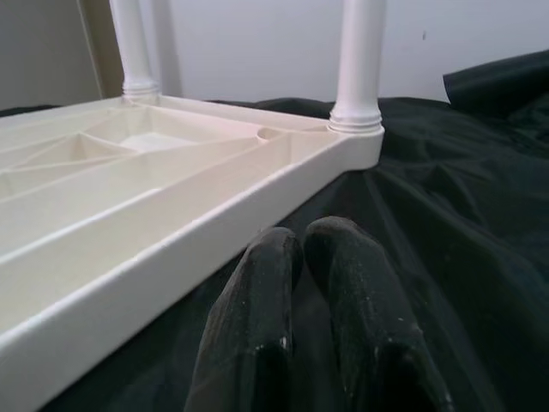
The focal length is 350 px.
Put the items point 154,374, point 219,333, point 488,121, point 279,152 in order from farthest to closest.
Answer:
point 488,121
point 279,152
point 154,374
point 219,333

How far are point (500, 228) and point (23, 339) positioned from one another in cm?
21.6

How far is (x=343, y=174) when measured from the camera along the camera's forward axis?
29.4 centimetres

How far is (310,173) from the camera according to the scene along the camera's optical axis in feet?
0.80

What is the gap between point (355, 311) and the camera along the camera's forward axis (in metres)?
0.06

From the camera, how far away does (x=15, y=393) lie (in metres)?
0.11

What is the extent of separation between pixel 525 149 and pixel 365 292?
0.34 m

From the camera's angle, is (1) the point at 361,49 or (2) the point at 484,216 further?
(1) the point at 361,49

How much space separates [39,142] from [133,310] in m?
0.22

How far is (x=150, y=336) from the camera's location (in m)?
0.14

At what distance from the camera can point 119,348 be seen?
138mm

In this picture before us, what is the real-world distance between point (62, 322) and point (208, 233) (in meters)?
0.07

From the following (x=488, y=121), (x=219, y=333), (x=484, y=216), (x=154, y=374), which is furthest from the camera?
(x=488, y=121)

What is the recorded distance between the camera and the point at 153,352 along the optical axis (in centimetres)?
13.6

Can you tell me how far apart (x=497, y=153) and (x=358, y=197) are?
0.13 m

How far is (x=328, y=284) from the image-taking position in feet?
0.26

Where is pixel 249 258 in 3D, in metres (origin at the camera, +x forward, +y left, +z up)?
(0.076, 0.005, -0.012)

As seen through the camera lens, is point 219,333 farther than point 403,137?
No

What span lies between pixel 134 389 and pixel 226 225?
0.08m

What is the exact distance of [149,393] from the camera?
12.0cm

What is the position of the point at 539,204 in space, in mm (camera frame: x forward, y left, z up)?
(203, -156, -2)

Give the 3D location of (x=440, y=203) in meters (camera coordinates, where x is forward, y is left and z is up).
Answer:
(0.212, -0.102, -0.001)
